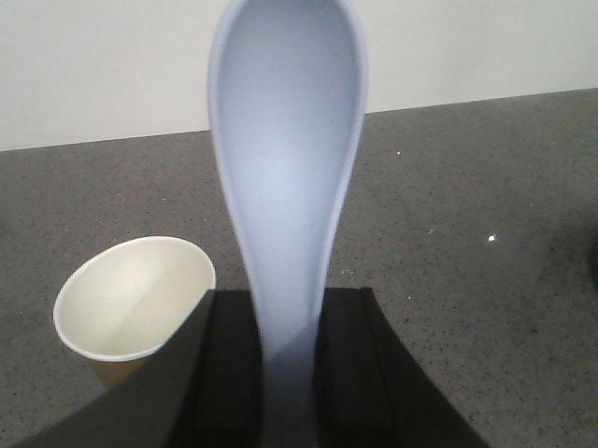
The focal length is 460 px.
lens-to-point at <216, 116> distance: 99 mm
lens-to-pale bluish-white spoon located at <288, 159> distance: 106 mm
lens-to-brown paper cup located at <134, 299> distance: 308 mm
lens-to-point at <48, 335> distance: 398 mm
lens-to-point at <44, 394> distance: 355 mm
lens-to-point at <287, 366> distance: 99 mm
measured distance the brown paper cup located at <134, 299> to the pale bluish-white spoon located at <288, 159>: 237 mm
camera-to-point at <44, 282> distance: 447 mm
